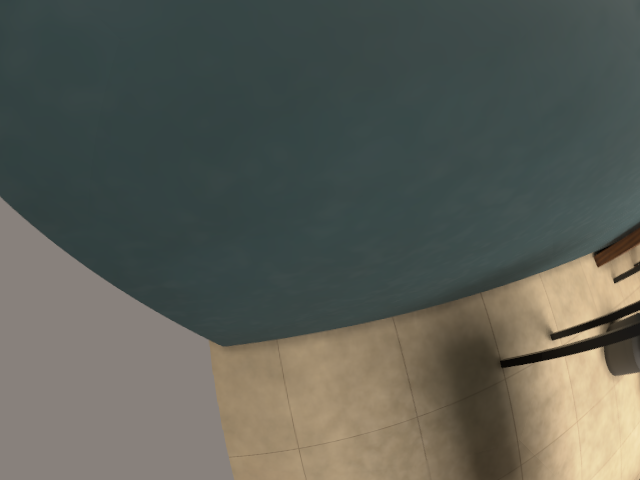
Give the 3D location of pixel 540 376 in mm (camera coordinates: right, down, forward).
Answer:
(1037, 642, 1018)

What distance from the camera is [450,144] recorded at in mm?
214

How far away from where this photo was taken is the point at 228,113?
5.94 inches

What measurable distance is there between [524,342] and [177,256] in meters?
1.435

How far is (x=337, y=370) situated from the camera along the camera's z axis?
992 mm

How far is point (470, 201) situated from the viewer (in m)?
0.316

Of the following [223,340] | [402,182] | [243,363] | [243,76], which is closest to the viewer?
[243,76]

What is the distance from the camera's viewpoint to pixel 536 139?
221 millimetres

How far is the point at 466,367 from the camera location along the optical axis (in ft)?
3.373

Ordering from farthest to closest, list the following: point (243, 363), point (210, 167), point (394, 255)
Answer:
point (243, 363) → point (394, 255) → point (210, 167)

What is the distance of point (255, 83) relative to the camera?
0.137m

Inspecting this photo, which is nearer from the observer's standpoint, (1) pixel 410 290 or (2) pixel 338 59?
(2) pixel 338 59

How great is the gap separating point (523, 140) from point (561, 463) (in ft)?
5.480

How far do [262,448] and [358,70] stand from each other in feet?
3.585

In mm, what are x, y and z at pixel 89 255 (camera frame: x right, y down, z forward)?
(-243, 16, 246)

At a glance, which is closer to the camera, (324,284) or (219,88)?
(219,88)

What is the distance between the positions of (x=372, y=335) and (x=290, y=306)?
1.920 ft

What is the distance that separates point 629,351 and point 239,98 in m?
2.008

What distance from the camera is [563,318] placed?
115.8cm

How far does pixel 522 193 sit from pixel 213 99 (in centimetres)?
37.4

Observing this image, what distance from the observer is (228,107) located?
147 mm

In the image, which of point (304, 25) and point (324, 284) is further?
point (324, 284)

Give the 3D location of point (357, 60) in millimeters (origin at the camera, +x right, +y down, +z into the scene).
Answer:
(20, -94, 135)
